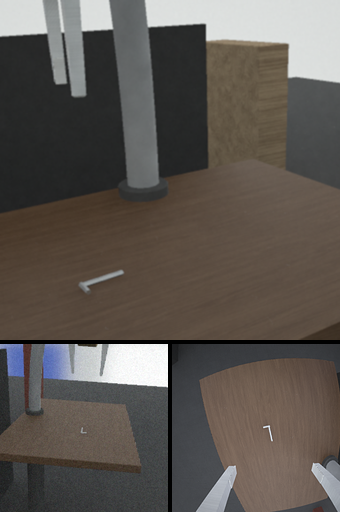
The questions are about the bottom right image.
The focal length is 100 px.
**Question:** Tell me how much farther the gripper must advance to line up with the hex key. (Unit: mm)
**Answer:** roughly 236 mm

